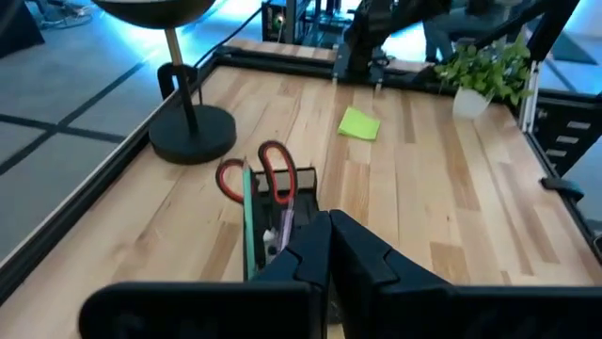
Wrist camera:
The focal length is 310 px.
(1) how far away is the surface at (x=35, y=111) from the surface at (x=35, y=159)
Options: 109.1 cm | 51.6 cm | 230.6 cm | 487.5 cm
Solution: 51.6 cm
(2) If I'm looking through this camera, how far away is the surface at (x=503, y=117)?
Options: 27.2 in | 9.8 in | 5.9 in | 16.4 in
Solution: 27.2 in
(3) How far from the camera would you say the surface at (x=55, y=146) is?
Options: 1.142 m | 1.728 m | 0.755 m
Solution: 1.728 m
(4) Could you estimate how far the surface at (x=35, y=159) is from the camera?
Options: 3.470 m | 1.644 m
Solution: 1.644 m
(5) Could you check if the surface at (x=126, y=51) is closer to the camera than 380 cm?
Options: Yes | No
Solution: Yes
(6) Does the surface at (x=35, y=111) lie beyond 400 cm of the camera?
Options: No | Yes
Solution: No
